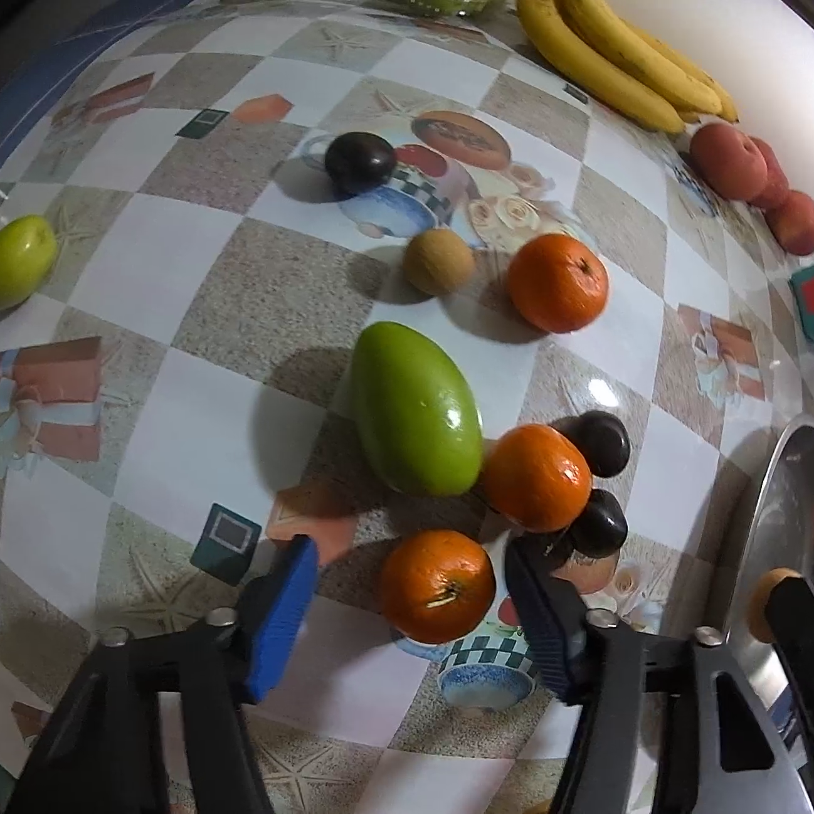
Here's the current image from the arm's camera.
From the image, the width of the green fruit at pixel (412, 402) is estimated at 3 centimeters.
The orange at pixel (555, 283) lies at roughly 12 centimeters from the camera.
From one end to the other, the green fruit at pixel (412, 402) is roughly 5 centimeters.
The range from the camera to the green fruit at pixel (412, 402) is 10 centimeters.
